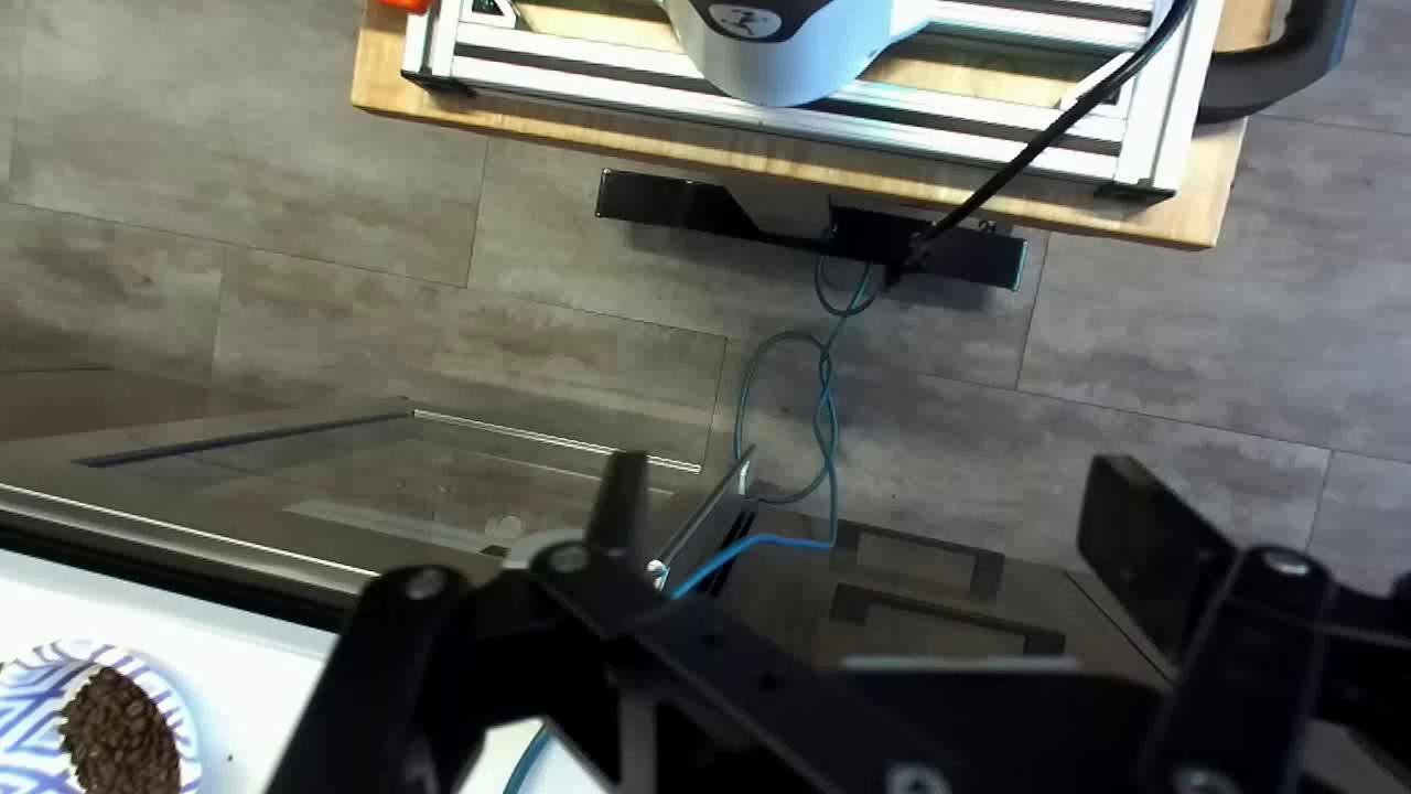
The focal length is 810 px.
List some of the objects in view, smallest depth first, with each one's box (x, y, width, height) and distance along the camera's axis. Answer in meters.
- brown coffee beans: [60, 668, 120, 126]; 0.516 m
- black metal bar: [633, 447, 121, 124]; 0.908 m
- black metal bar: [596, 169, 431, 121]; 1.168 m

